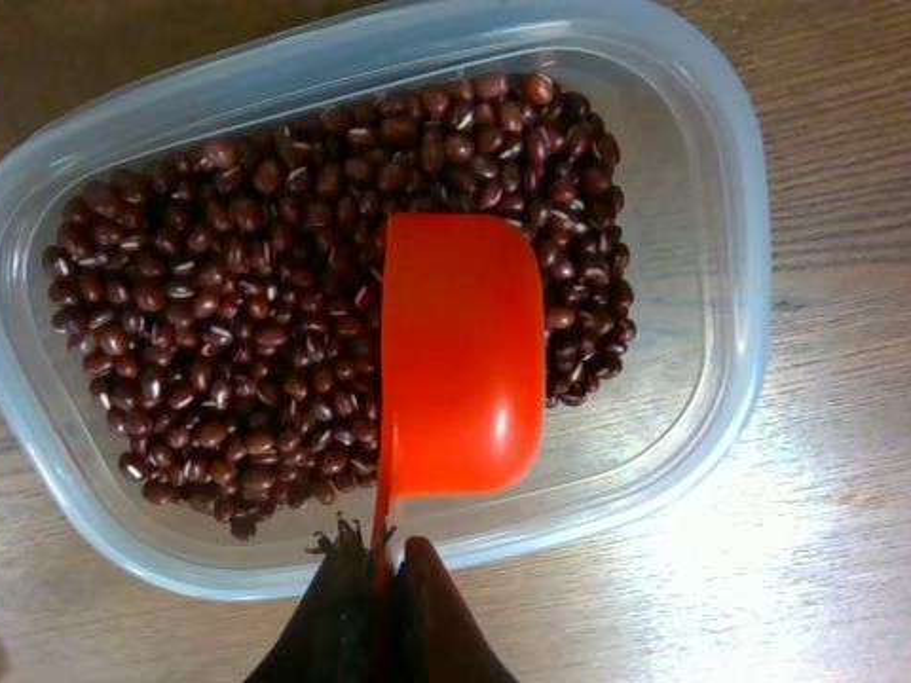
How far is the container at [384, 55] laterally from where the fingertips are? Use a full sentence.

Laterally, the container lies away from the gripper tips by 2 mm to the left.

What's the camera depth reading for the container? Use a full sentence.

The image puts the container at a depth of 108 mm.

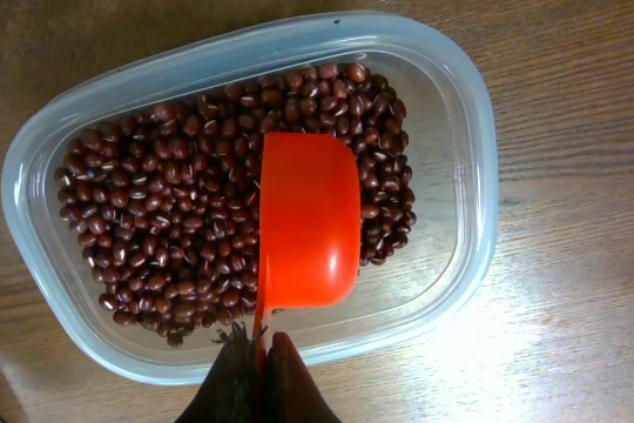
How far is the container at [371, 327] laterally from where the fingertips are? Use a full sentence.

Laterally, the container lies away from the gripper tips by 41 mm to the right.

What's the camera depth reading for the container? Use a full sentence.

The image puts the container at a depth of 146 mm.

